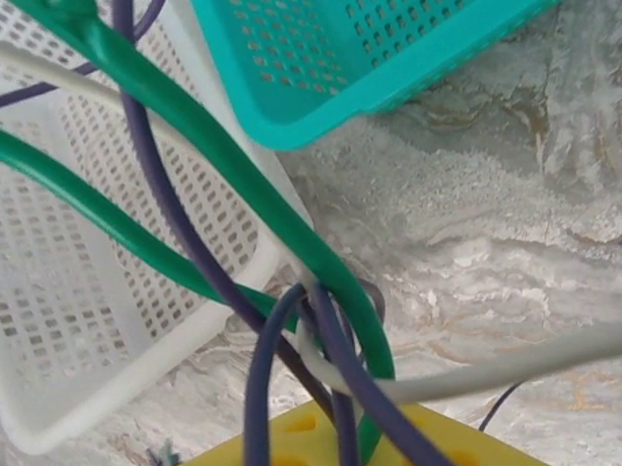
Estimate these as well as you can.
the spot at pixel (x=99, y=310) depth value	17.3 inches.
the spot at pixel (x=271, y=60) depth value	11.5 inches.
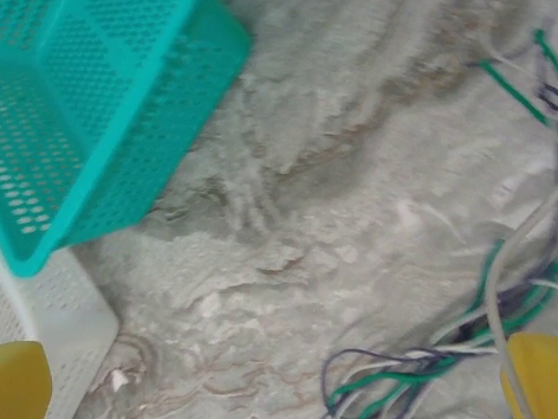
the spot at pixel (x=168, y=158) depth value	14.2 inches.
the spot at pixel (x=388, y=227) depth value	11.2 inches.
